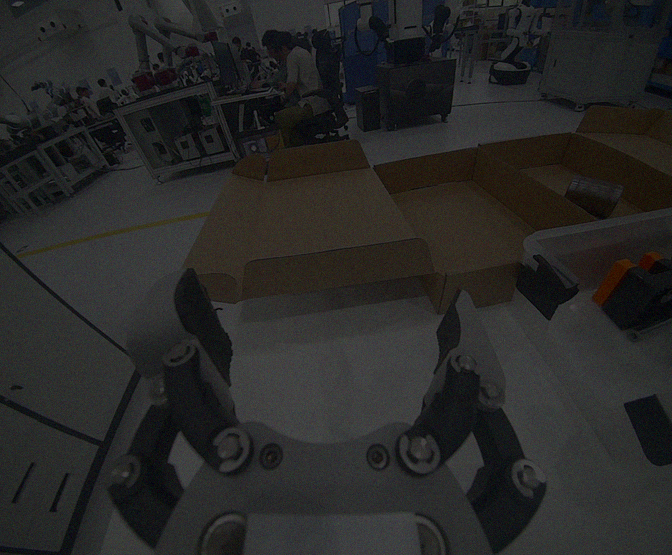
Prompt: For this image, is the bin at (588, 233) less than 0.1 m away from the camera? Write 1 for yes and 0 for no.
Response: 0

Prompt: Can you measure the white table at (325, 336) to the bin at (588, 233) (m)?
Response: about 0.30 m

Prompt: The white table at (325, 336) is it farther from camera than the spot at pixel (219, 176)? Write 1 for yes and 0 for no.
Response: 0

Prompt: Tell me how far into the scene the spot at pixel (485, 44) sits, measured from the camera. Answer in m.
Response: about 5.64 m

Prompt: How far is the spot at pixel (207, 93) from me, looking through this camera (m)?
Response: about 2.75 m

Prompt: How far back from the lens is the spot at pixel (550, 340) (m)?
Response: about 0.25 m

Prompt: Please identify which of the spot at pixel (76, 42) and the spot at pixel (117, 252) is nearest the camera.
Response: the spot at pixel (117, 252)

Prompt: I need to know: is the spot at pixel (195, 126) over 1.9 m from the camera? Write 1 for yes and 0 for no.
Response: 1

